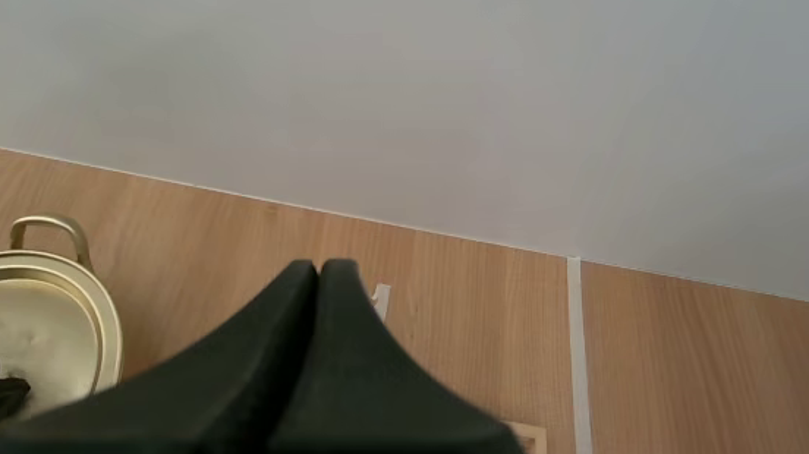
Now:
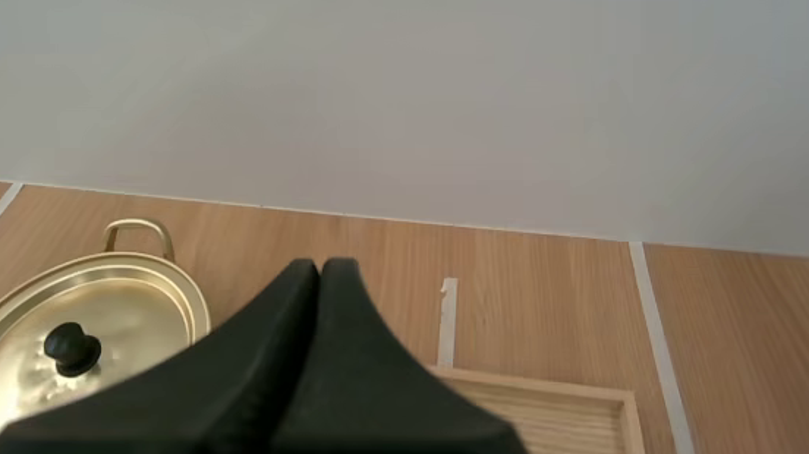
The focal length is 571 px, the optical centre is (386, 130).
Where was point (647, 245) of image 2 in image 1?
[584, 263]
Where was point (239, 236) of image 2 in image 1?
[168, 218]
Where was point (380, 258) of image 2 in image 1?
[314, 256]
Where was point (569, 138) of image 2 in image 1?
[520, 165]
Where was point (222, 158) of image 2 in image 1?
[151, 139]
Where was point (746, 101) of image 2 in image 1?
[707, 156]
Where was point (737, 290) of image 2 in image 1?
[663, 320]
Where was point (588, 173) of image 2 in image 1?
[536, 197]
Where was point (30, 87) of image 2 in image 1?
out of view
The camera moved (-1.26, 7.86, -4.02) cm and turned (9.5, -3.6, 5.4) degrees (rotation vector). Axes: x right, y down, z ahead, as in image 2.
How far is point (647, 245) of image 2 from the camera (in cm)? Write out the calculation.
Same point in image 1: (584, 263)
Lens distortion: small
Corrected for the turn = (584, 263) rotated by (-9.5, 3.6, -5.4) degrees = (654, 350)
Parallax in y = 350 − 245 = 105 px
Pixels from centre = 350 − 130 = 220 px
Depth = (focal length × move down − pixels from centre × move ahead) ÷ parallax = (571 × 7.86 − 220 × (-4.02)) ÷ 105 = (4488.06 − (-884.4)) ÷ 105 = 5372.46 ÷ 105 = 51.2 cm
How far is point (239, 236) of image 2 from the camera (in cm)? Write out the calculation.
Same point in image 1: (168, 218)
Lens distortion: small
Corrected for the turn = (168, 218) rotated by (-9.5, 3.6, -5.4) degrees = (214, 335)
Parallax in y = 335 − 236 = 99 px
Pixels from centre = 335 − 130 = 205 px
Depth = (focal length × move down − pixels from centre × move ahead) ÷ parallax = (571 × 7.86 − 205 × (-4.02)) ÷ 99 = (4488.06 − (-824.1)) ÷ 99 = 5312.16 ÷ 99 = 53.7 cm
